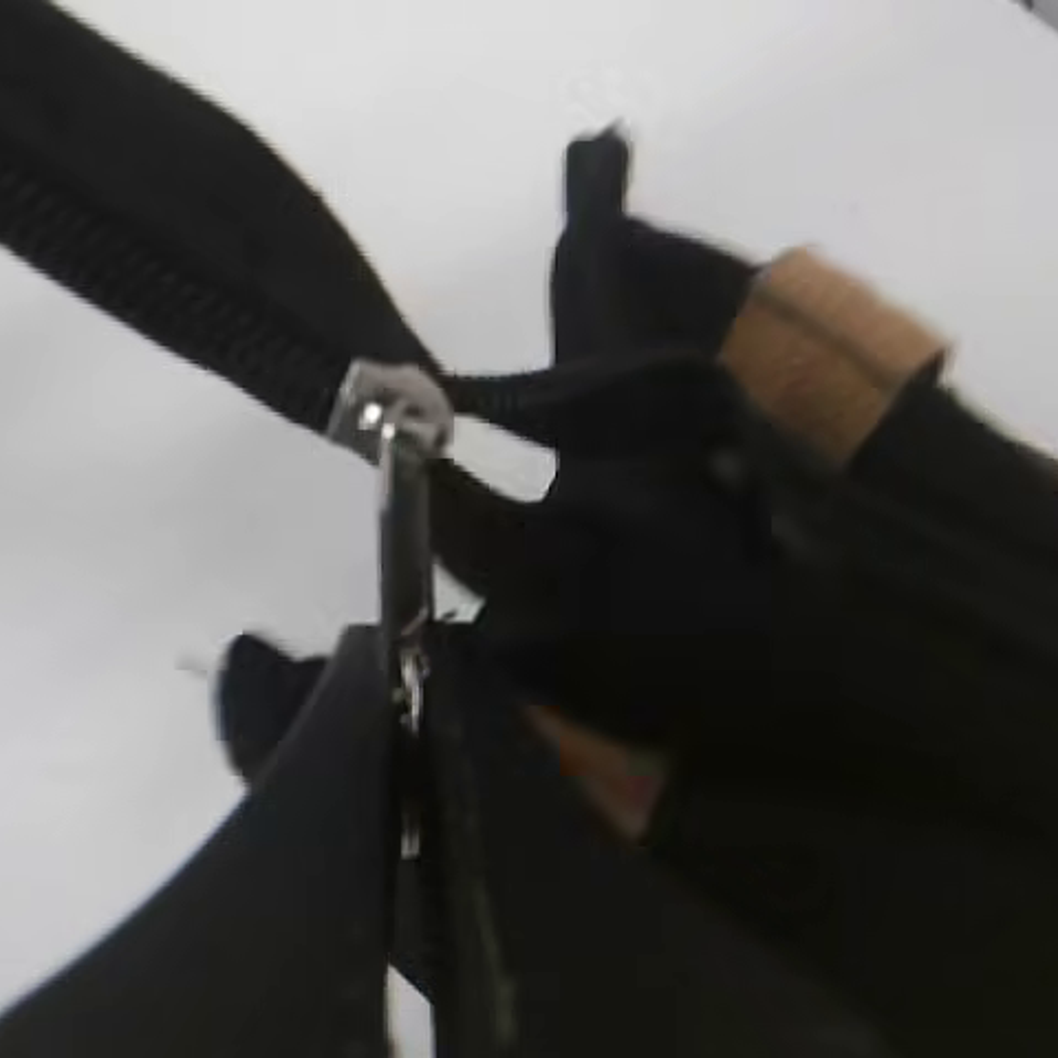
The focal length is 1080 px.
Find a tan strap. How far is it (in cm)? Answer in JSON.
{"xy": [823, 353], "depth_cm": 16.7}
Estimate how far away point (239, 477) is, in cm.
31.4
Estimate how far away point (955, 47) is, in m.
0.390
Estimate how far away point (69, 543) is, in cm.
32.0
